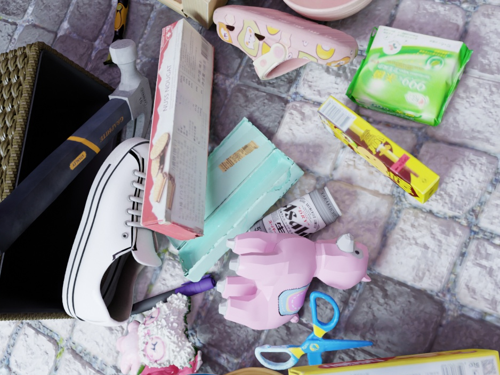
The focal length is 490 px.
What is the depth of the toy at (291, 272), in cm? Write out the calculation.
Edges: (226, 277), (370, 281)
Actual size parallel to the image plane ≈ 15.8 cm
Size in the image = √((370 − 226)² + (281 − 277)²) = 144 px
Distance from the camera = focal length × actual size ÷ size in the image = 490 × 15.8 ÷ 144 = 53.8 cm
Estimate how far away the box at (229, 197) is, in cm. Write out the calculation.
Edges: (289, 157), (183, 270)
Actual size parallel to the image plane ≈ 19.4 cm
Size in the image = √((289 − 183)² + (270 − 157)²) = 155 px
Distance from the camera = focal length × actual size ÷ size in the image = 490 × 19.4 ÷ 155 = 61.3 cm
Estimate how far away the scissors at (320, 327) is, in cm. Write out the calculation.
Edges: (262, 365), (335, 301)
Actual size parallel to the image plane ≈ 10.3 cm
Size in the image = √((335 − 262)² + (365 − 301)²) = 97 px
Distance from the camera = focal length × actual size ÷ size in the image = 490 × 10.3 ÷ 97 = 52.0 cm
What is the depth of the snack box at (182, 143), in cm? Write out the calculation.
Edges: (190, 25), (169, 237)
Actual size parallel to the image plane ≈ 26.5 cm
Size in the image = √((190 − 169)² + (237 − 25)²) = 213 px
Distance from the camera = focal length × actual size ÷ size in the image = 490 × 26.5 ÷ 213 = 61.0 cm
